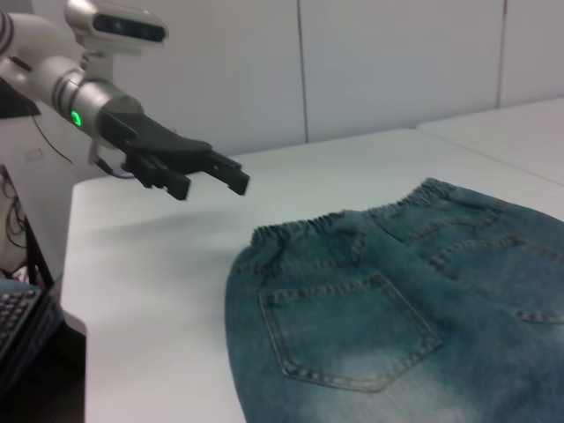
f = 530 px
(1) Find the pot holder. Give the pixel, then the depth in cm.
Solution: Can't see any pot holder
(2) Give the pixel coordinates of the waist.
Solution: <308, 227>
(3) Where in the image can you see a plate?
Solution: No plate in view
